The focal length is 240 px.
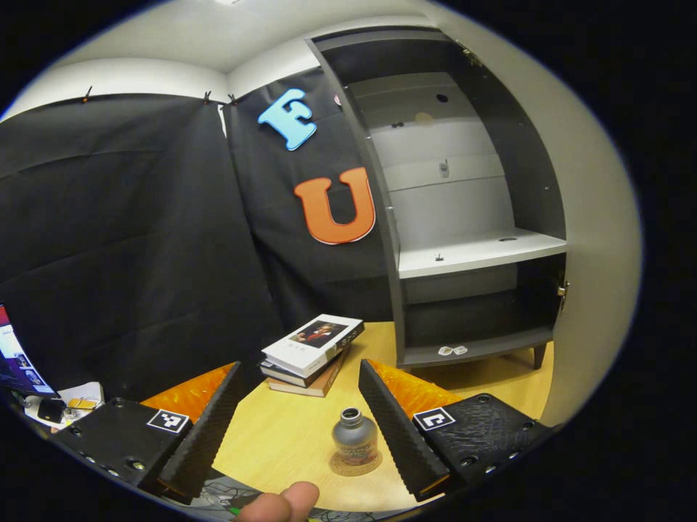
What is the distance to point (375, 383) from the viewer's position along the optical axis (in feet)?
0.374

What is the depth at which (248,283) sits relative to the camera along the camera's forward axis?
865mm

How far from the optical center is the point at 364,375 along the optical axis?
0.134 m

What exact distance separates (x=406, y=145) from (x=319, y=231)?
45.6 centimetres

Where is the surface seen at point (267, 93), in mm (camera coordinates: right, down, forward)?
(-325, -898, 759)

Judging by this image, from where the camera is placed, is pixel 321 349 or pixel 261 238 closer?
pixel 321 349

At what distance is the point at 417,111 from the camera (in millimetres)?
499

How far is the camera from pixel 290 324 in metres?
0.972

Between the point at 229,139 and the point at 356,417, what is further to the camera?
the point at 229,139

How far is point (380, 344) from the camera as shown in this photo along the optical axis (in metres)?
0.672

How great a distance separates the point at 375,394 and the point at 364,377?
2.3 centimetres

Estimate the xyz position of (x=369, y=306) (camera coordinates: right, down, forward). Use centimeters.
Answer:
(8.3, 18.9, 84.1)

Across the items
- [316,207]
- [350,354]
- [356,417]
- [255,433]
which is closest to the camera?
[356,417]

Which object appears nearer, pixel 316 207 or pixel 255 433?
pixel 255 433

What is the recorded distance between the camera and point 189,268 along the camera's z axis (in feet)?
2.188

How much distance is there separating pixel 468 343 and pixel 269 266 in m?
0.800

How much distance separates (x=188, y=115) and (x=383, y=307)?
4.002ft

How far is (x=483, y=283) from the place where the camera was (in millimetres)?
565

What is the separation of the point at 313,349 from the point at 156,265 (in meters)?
0.586

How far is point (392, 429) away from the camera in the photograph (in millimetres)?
80

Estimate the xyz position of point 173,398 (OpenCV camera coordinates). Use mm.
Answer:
(-84, 82, 72)

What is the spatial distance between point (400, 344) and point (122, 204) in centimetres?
88.0

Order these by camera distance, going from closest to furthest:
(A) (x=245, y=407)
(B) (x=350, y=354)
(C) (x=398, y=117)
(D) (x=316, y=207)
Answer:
(A) (x=245, y=407), (C) (x=398, y=117), (B) (x=350, y=354), (D) (x=316, y=207)
